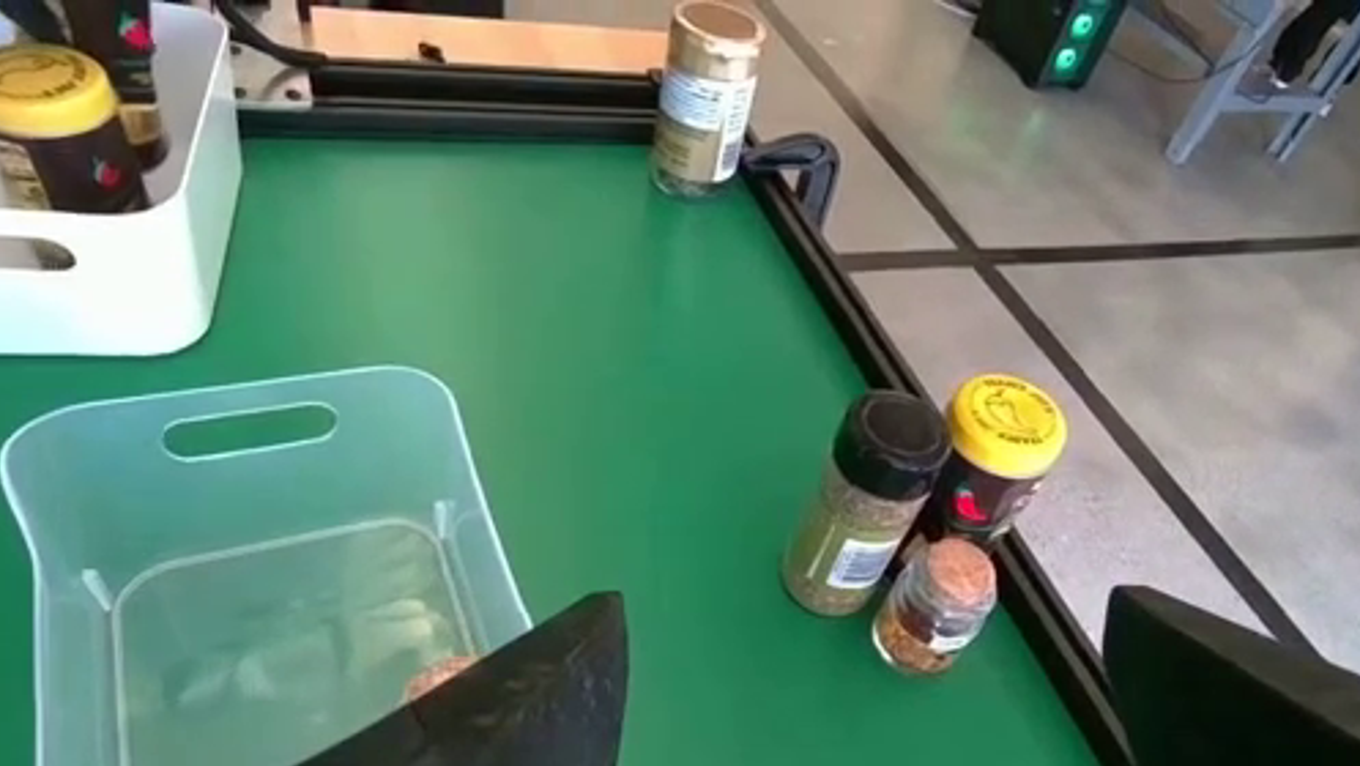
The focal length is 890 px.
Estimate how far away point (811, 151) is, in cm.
65.0
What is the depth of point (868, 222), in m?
2.38
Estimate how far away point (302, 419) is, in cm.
37.3
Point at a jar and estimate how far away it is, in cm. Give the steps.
Position in the image: (890, 447)
Endpoints: (821, 484), (911, 525)
Apparent size = √((911 - 821)² + (525 - 484)²) = 99 px
Physical size ≈ 4.1 cm
Depth = focal length × physical size / apparent size = 890 × 4.1 / 99 = 36.9 cm
